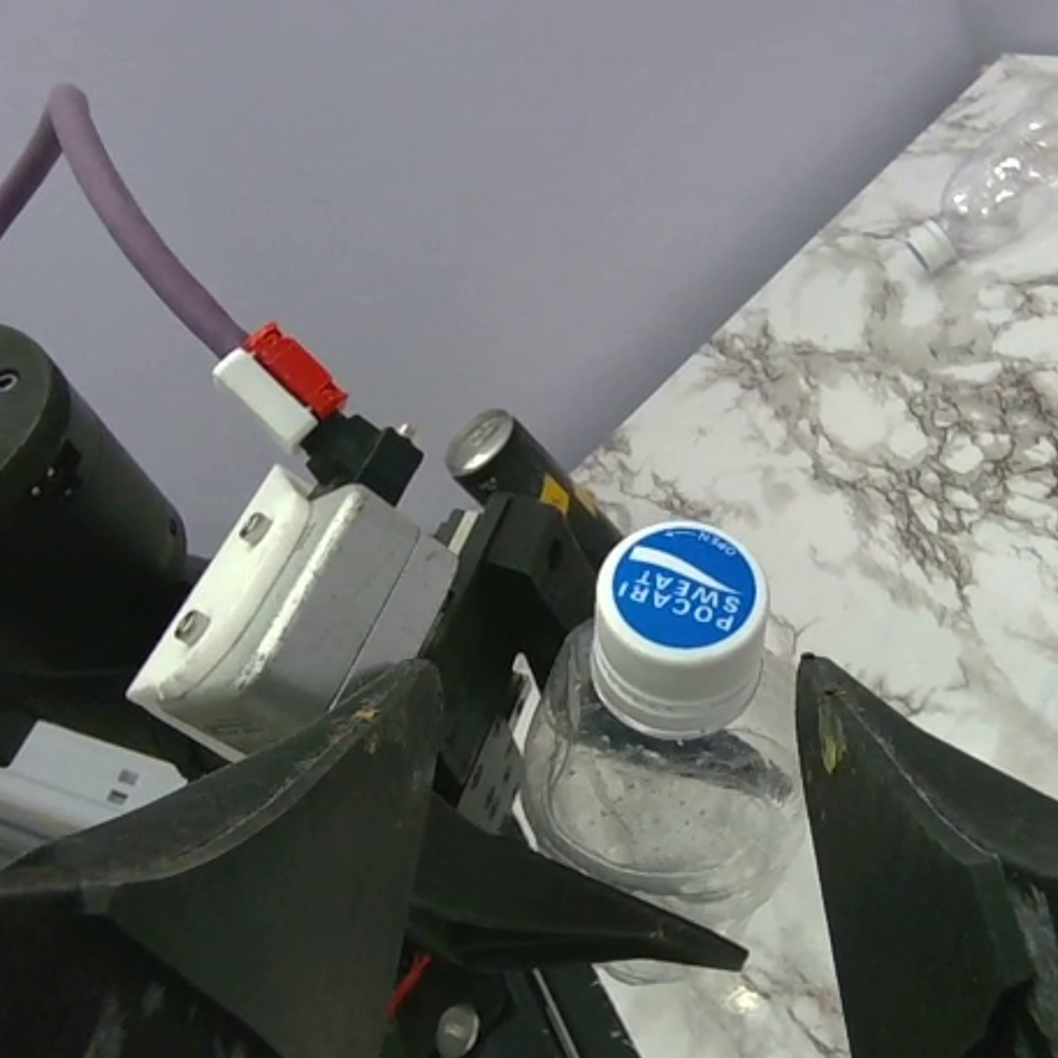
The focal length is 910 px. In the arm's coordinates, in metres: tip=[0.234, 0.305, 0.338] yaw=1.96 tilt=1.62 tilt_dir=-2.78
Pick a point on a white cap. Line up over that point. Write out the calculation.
White cap: at (683, 592)
Going straight down, the gripper lands at: (655, 721)
Offset right in the picture: about 0.013 m
Offset up in the picture: about 0.013 m
Picture right, in the arm's axes = (cos(yaw), sin(yaw)) = (cos(1.96), sin(1.96)) = (-0.379, 0.925)
Picture up, in the arm's axes = (-sin(yaw), cos(yaw)) = (-0.925, -0.379)
Move = offset right * picture right + offset up * picture up = 0.013 * (-0.379, 0.925) + 0.013 * (-0.925, -0.379) = (-0.017, 0.007) m
New position = tip + move = (0.234, 0.305) + (-0.017, 0.007) = (0.217, 0.312) m
Distance to move = sqrt((-0.017)^2 + 0.007^2) = 0.018 m
Lined up to begin with (within 0.02 m)? 0.018 < 0.02, so yes
